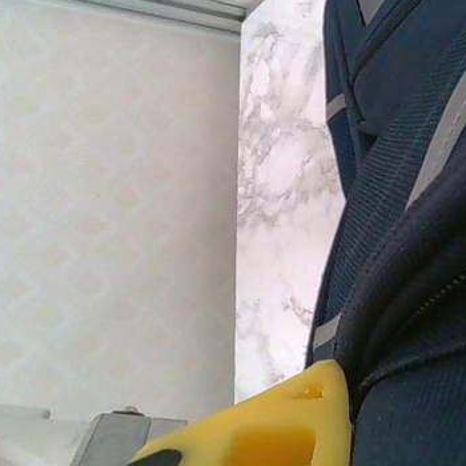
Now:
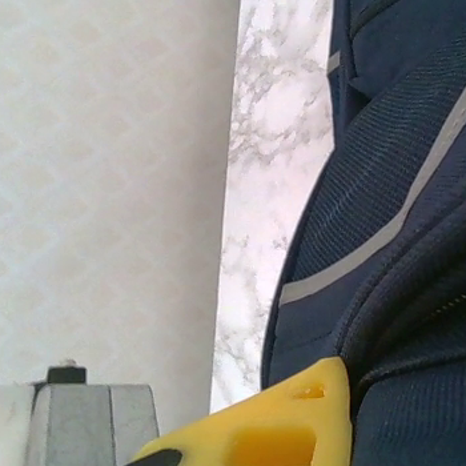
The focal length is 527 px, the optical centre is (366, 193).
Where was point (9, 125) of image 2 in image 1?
[25, 208]
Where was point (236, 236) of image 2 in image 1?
[248, 300]
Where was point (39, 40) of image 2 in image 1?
[51, 125]
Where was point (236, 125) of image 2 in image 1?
[242, 189]
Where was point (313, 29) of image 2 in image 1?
[305, 90]
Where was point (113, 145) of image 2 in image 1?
[126, 219]
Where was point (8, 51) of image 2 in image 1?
[23, 137]
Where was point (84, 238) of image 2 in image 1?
[100, 314]
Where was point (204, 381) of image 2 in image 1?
hidden
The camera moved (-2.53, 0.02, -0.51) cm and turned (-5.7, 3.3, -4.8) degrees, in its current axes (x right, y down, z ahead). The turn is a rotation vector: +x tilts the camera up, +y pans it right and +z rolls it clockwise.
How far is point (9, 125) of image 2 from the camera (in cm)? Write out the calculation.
Same point in image 1: (25, 208)
Lens distortion: small
With the camera's turn undone = (25, 208) rotated by (5.7, -3.3, 4.8) degrees = (-19, 124)
Disparity in x = -19 - 9 = -28 px
Pixels from centre = -19 - 366 = -385 px
Depth = (focal length * move right - pixels from centre * move ahead) / disparity = (527 * (-2.53) - (-385) * (-0.51)) / (-28) = (-1333.31 - 196.35) / (-28) = -1529.66 / (-28) = 54.6 cm
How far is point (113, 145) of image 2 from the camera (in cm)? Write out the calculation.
Same point in image 1: (126, 219)
Lens distortion: small
With the camera's turn undone = (126, 219) rotated by (5.7, -3.3, 4.8) degrees = (89, 144)
Disparity in x = 89 - 113 = -24 px
Pixels from centre = 89 - 366 = -277 px
Depth = (focal length * move right - pixels from centre * move ahead) / disparity = (527 * (-2.53) - (-277) * (-0.51)) / (-24) = (-1333.31 - 141.27) / (-24) = -1474.58 / (-24) = 61.4 cm
